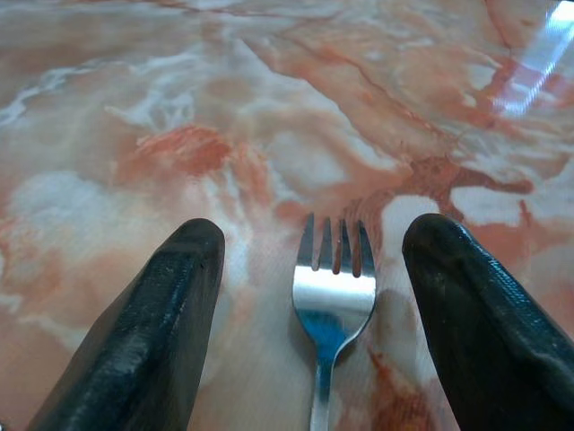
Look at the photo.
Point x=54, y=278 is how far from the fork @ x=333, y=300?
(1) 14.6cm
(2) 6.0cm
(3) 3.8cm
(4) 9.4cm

4

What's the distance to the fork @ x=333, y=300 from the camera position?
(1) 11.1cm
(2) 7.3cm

1

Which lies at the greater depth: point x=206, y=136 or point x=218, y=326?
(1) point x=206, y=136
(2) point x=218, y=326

1

